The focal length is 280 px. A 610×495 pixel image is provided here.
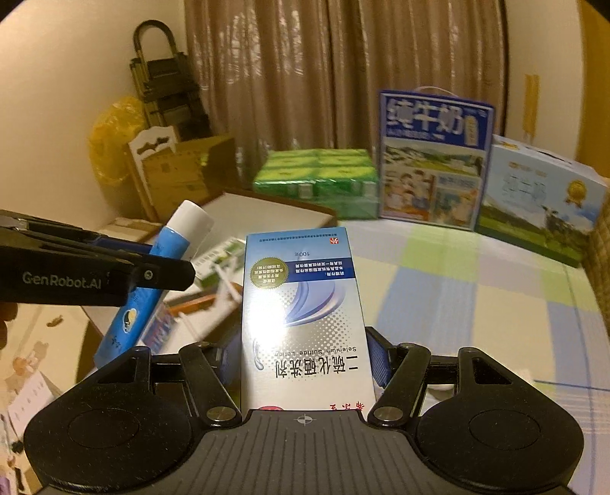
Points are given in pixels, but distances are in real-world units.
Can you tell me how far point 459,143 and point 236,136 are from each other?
158.8 centimetres

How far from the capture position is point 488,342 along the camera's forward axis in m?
0.34

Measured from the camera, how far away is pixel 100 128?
41.09 inches

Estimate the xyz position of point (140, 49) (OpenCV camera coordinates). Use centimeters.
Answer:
(-101.4, -130.8, 115.0)

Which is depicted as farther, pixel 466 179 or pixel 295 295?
pixel 466 179

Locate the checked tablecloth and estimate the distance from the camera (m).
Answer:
[458,286], 0.431 m

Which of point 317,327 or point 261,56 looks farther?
point 261,56

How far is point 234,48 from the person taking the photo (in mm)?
1335

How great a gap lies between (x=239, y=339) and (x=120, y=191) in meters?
1.73

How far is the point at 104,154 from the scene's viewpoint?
3.641ft

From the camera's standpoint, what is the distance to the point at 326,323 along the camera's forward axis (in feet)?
0.42

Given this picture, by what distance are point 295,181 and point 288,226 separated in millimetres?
135

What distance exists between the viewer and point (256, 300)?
0.445 ft

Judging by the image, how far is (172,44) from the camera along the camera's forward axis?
1.36 metres

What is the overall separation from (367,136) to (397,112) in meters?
1.01

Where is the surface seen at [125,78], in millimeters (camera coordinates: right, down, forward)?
(-1072, -1090, 1167)

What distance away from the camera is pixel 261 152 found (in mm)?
1732

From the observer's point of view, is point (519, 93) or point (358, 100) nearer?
point (519, 93)

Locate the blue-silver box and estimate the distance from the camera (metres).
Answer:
(301,305), 0.133 metres
